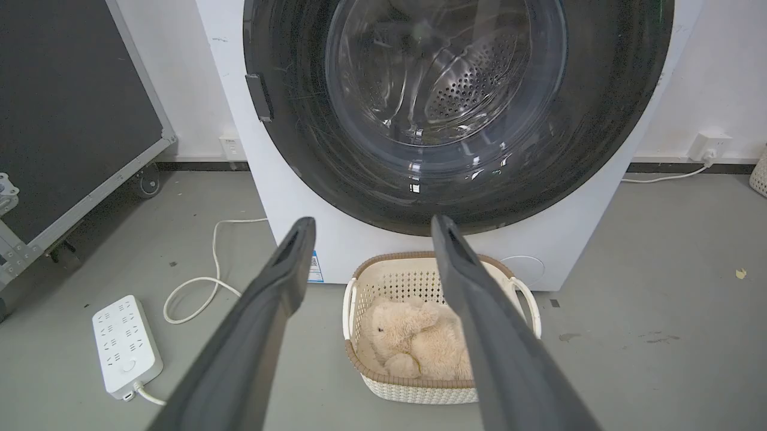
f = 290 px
Edge to edge, how wide is the power strip at x=129, y=357? Tell me briefly.
Answer: Maybe 11.0cm.
